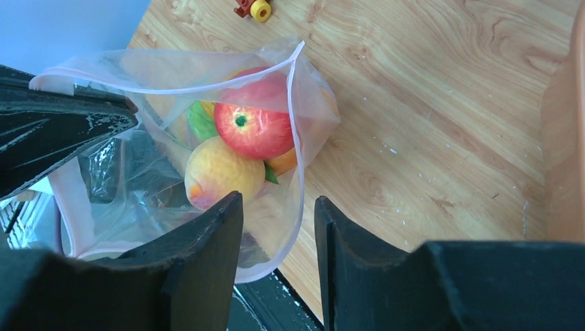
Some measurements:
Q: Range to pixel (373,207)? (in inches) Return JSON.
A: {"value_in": 13.3}
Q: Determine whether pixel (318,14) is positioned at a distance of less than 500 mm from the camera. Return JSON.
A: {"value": true}
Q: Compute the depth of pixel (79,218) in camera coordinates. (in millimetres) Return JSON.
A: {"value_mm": 182}
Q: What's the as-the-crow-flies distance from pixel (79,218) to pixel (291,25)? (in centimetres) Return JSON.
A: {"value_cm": 33.8}
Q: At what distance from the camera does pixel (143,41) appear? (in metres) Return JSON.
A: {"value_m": 0.554}
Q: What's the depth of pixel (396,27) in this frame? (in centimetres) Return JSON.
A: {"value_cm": 33.4}
